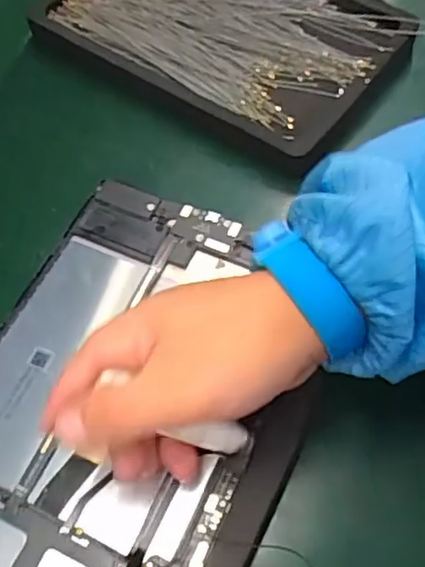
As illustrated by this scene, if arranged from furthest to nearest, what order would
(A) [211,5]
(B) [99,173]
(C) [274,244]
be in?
1. (A) [211,5]
2. (B) [99,173]
3. (C) [274,244]

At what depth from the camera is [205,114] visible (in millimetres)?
422

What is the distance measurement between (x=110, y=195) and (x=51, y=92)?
5.61 inches

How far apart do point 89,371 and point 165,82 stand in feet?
0.85

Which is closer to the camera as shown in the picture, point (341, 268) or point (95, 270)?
point (341, 268)

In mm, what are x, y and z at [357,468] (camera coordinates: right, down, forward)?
(76, 98, 337)

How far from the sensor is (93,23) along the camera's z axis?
48.2 cm

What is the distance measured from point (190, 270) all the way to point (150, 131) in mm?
123

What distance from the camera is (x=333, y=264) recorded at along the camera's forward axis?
242mm

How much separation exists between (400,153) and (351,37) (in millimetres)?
225

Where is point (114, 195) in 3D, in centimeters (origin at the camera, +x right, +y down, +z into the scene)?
(-5.8, -5.2, 37.6)

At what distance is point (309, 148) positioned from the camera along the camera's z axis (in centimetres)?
40.6

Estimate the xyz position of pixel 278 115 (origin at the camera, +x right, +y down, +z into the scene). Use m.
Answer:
(0.043, -0.111, 0.421)

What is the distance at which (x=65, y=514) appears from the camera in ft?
0.95

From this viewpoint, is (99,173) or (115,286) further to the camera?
(99,173)

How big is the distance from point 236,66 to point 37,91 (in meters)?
0.15

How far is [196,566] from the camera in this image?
27.8 centimetres

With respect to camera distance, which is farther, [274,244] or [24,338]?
[24,338]

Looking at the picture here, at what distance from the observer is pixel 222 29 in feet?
1.51

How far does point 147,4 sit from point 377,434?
0.36 meters

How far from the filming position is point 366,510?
329mm

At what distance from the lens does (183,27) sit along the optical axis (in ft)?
1.54

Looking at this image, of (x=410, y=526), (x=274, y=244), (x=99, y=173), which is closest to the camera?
(x=274, y=244)
